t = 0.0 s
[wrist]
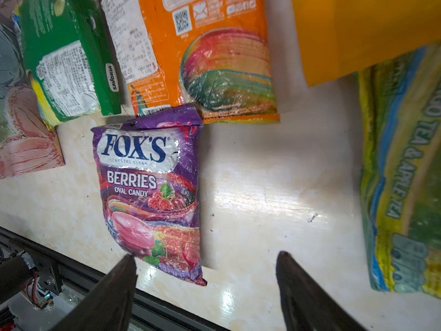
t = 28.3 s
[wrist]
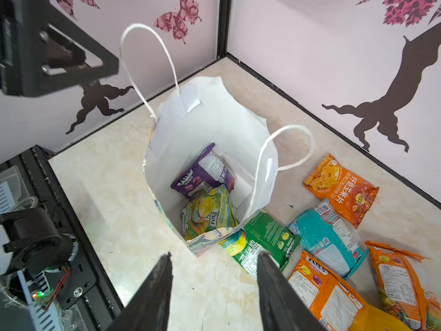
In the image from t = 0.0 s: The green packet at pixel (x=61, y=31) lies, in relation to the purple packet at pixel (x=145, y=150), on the left side of it in the image.
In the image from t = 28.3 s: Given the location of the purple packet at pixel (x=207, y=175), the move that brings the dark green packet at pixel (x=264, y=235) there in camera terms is 12.6 cm left, 12.3 cm up and 1.0 cm forward.
